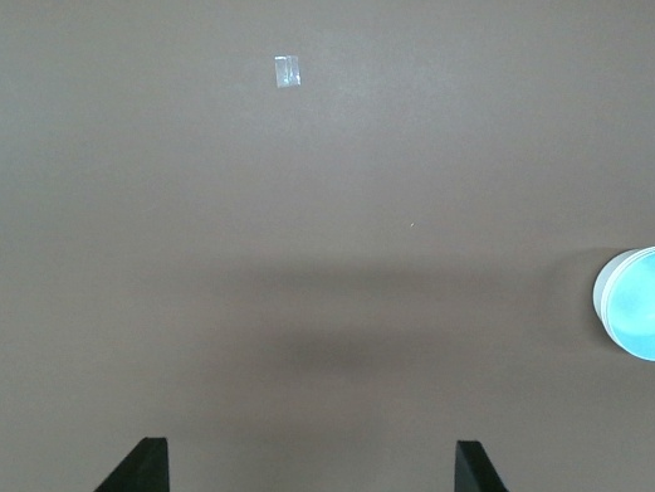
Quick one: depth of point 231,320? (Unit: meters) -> 0.570
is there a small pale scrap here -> yes
